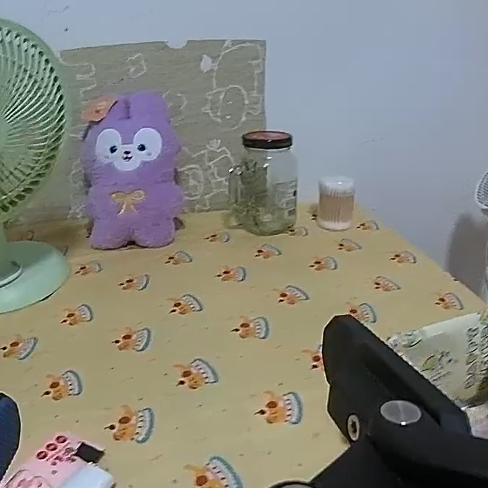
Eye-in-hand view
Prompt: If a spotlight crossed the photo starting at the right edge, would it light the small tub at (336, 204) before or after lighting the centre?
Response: before

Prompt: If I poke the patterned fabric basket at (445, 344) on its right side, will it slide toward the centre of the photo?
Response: yes

